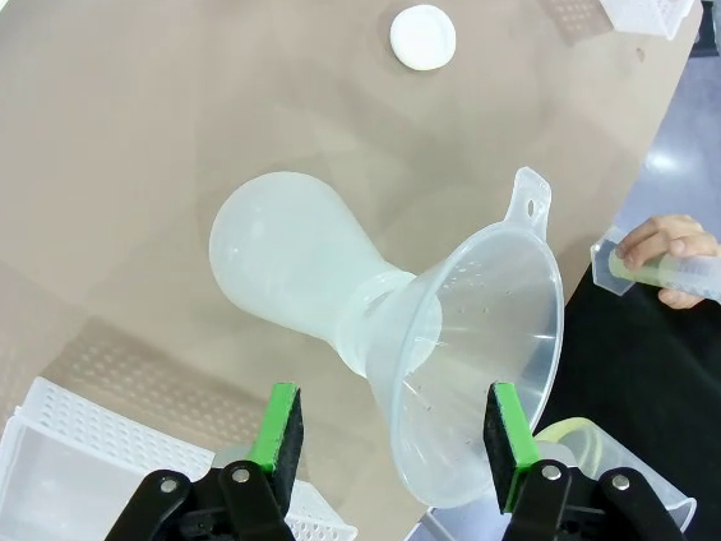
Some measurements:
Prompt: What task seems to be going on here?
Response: Filling a bottle through a funnel

Prompt: How far away does the white round cap at x=424, y=36 sit from the point where this was shot? No need to be exact.
Response: ~13 inches

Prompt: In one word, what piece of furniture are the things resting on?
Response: Table

Prompt: Guess how far pixel x=701, y=169 is from the lens. No need to be exact.
Response: ~94 inches

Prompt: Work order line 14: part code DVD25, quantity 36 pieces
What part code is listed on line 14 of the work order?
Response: The part code on line 14 is DVD25.

Prompt: For the log: distance between the white round cap at x=424, y=36 and pixel x=701, y=169? No need to be exact.
Response: ~120 inches

Prompt: Compare pixel x=286, y=42 with pixel x=656, y=305: which one is closer to the camera?
Response: Pixel x=286, y=42

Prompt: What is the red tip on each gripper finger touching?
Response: The tips are green, not red.

